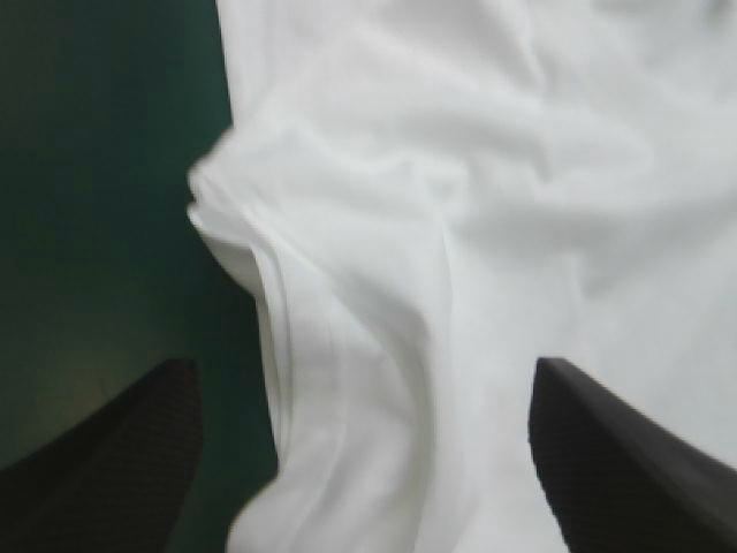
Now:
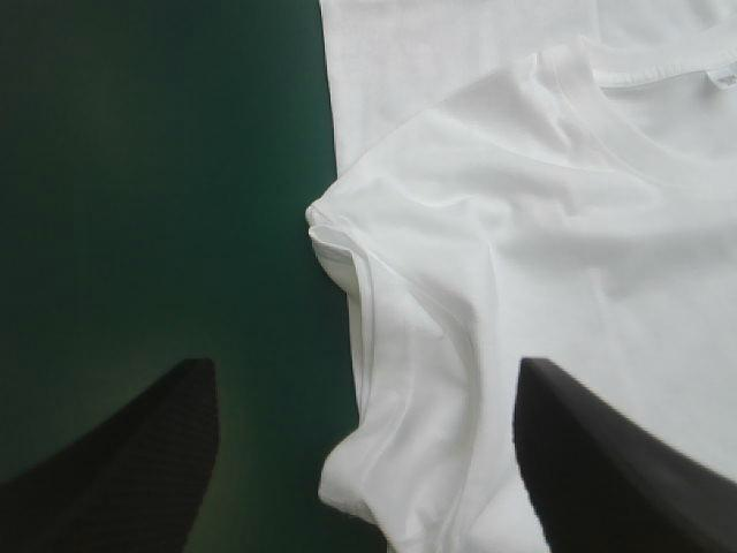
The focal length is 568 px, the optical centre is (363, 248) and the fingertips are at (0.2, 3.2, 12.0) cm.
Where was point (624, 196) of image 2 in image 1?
[610, 155]
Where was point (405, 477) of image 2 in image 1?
[338, 547]
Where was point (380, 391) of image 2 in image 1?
[303, 428]
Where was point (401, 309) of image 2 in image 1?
[326, 324]
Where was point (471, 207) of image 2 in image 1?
[416, 172]
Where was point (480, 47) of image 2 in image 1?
out of view
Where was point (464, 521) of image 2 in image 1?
out of view
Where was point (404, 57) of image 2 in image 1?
out of view
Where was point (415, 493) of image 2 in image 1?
out of view
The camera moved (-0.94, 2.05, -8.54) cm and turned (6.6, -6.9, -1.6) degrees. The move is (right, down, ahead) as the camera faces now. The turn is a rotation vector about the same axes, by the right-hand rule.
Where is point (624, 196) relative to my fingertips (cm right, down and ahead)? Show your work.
In image 1: (610, 155)
Lens distortion: small
With the camera's turn undone = (610, 155) rotated by (-6.6, 6.9, 1.6) degrees = (694, 226)
Shift in x = 694 − 624 = 70 px
Pixels from centre = 694 − 363 = 331 px
Depth = (focal length × move right − pixels from centre × move ahead) / shift = (568 × (-0.94) − 331 × (-8.54)) / 70 = (-533.92 − (-2826.74)) / 70 = 2292.82 / 70 = 32.8 cm
Right of the camera = (x − centre x) × depth / focal length = (624 − 363) × 32.8 / 568 = 15.1 cm
Down from the camera = (y − centre y) × depth / focal length = (196 − 248) × 32.8 / 568 = -3.0 cm
Offset = (right, down, depth) − fingertips = (15.1, -3.0, 32.8) − (0.2, 3.2, 12.0) = (14.9, -6.2, 20.8) cm
Is that point where the fingertips would close? no
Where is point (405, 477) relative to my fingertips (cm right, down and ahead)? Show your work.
In image 1: (338, 547)
Lens distortion: small
With the camera's turn undone = (338, 547) rotated by (-6.6, 6.9, 1.6) degrees = (397, 637)
Shift in y = 637 − 477 = 160 px
Pixels from centre = 637 − 248 = 389 px
Depth = (focal length × move down − pixels from centre × move ahead) / shift = (568 × 2.05 − 389 × (-8.54)) / 160 = (1164.4 − (-3322.06)) / 160 = 4486.46 / 160 = 28.0 cm
Right of the camera = (x − centre x) × depth / focal length = (405 − 363) × 28.0 / 568 = 2.1 cm
Down from the camera = (y − centre y) × depth / focal length = (477 − 248) × 28.0 / 568 = 11.3 cm
Offset = (right, down, depth) − fingertips = (2.1, 11.3, 28.0) − (0.2, 3.2, 12.0) = (1.9, 8.1, 16.0) cm
Is that point where the fingertips would close? no
